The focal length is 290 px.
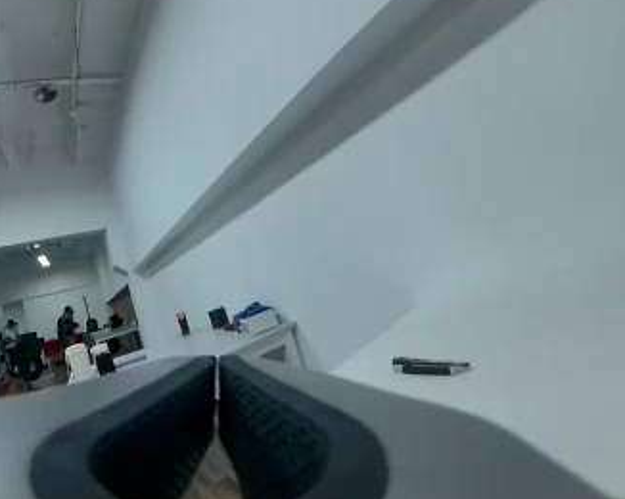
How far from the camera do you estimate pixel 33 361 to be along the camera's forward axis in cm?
306.7

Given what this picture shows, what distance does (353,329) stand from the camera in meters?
1.110

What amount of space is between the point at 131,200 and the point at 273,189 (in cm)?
198.0

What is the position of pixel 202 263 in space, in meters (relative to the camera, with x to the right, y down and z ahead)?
(-0.741, 0.112, 1.885)

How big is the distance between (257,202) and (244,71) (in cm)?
58.6

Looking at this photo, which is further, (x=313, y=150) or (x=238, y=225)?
(x=238, y=225)

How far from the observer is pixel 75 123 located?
2140mm

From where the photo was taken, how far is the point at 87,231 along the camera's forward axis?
2797 mm

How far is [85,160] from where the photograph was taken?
9.309ft

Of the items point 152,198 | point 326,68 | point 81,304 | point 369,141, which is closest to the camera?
point 326,68

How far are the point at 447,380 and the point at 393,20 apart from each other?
0.782 meters

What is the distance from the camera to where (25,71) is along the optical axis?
4.592ft

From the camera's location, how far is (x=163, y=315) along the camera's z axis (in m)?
2.882

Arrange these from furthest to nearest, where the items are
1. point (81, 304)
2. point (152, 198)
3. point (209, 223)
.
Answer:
point (81, 304) > point (152, 198) > point (209, 223)

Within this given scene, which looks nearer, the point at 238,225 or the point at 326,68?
the point at 326,68

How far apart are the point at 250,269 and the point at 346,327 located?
60.0cm

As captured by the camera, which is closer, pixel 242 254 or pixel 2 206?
pixel 242 254

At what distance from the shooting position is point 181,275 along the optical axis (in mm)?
2234

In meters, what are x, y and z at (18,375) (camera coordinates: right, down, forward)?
(-4.384, 2.270, 2.885)

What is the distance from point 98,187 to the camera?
297.9 cm

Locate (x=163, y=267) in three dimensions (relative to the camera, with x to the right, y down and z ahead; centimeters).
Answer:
(-139.3, 20.5, 251.3)

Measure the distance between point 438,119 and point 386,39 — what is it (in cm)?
25.8

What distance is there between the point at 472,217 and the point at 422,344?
1.127 feet
